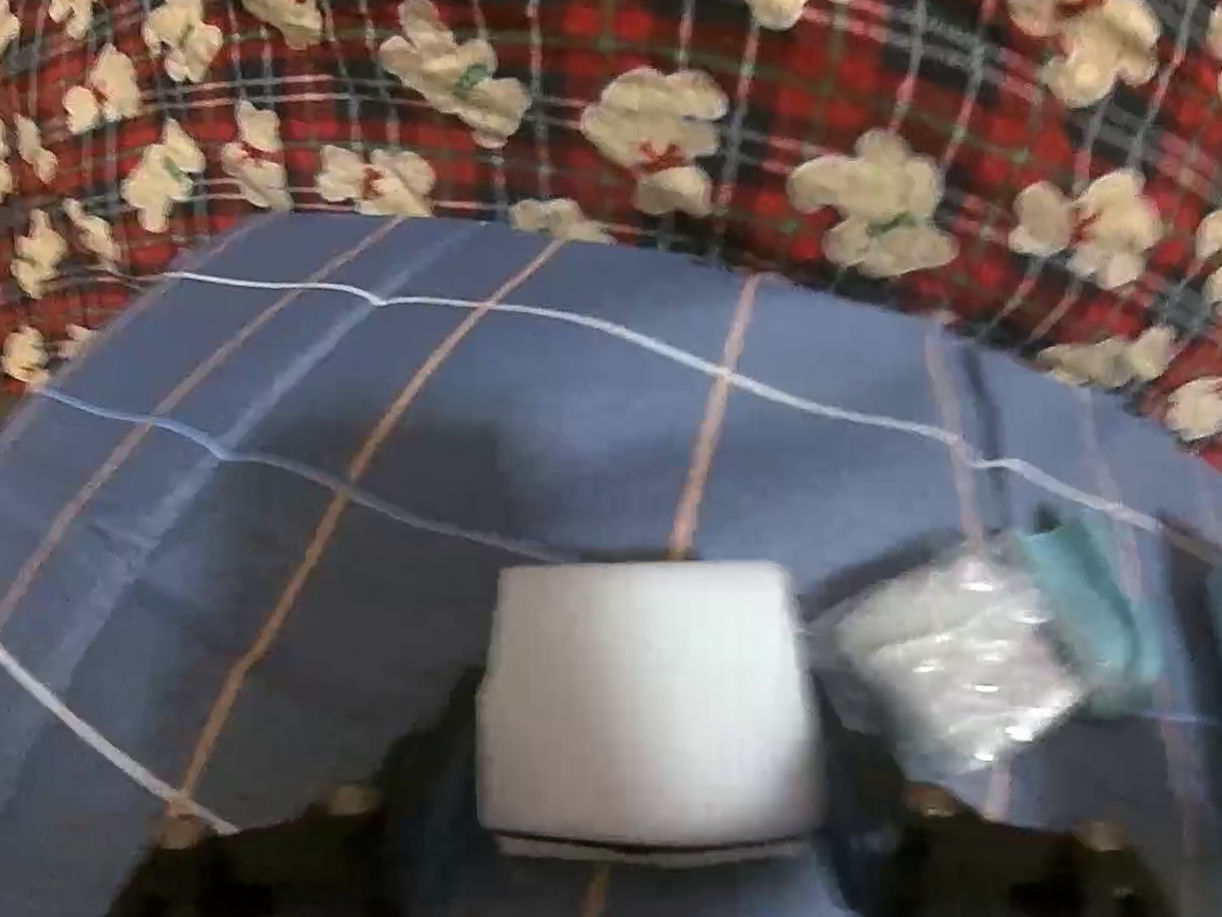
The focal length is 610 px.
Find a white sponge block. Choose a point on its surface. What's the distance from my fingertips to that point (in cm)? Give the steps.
Where the fingertips would meet: pixel (638, 685), depth ≈ 13.1 cm
White sponge block: pixel (643, 697), depth ≈ 10.1 cm
Ahead = object depth − fingertip depth = 10.1 − 13.1 = -3.0 cm
Right of the fingertips ≈ 0.1 cm
Down from the fingertips ≈ -0.6 cm
Total distance = √(ahead² + right² + down²) = √((-3.0)² + 0.1² + (-0.6)²) = 3.1 cm
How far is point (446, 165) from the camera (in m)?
0.253
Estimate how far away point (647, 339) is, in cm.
21.5
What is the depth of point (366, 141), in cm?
24.6
